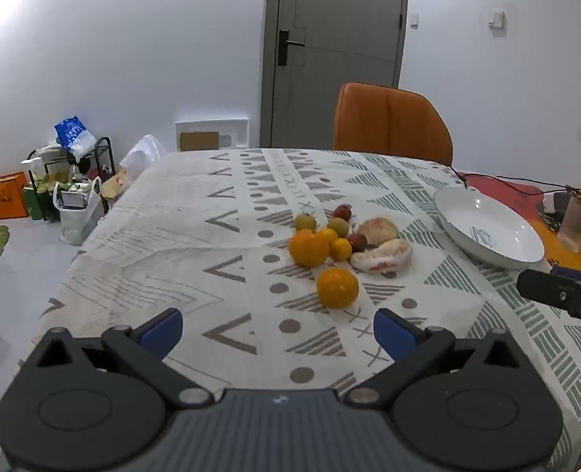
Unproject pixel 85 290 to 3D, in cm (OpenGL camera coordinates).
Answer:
(-21.1, -5.6, -24.3)

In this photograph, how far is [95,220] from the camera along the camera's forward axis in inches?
56.59

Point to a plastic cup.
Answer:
(575,223)

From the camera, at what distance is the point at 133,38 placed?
1.25 m

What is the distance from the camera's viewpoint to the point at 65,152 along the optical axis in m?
1.40

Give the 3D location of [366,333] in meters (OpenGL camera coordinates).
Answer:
(0.068, -0.085, -0.241)

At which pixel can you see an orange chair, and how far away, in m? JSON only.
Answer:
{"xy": [391, 123], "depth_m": 0.900}

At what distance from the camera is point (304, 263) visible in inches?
11.95

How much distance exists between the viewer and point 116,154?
1634 mm

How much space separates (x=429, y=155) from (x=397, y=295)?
2.684 ft

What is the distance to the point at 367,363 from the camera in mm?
214

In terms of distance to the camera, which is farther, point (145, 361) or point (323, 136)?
point (323, 136)

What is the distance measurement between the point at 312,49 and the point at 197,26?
0.70 meters

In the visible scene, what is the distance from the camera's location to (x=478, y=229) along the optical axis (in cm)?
40.5

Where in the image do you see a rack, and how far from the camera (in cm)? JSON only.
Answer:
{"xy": [67, 176], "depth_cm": 147.6}

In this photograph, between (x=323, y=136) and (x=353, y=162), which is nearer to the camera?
(x=353, y=162)

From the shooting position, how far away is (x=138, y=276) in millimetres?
273

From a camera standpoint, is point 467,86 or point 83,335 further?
point 467,86

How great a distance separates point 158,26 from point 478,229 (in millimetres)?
1841

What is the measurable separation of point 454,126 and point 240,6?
1.35m

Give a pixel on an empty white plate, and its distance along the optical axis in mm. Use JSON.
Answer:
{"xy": [490, 227], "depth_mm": 411}
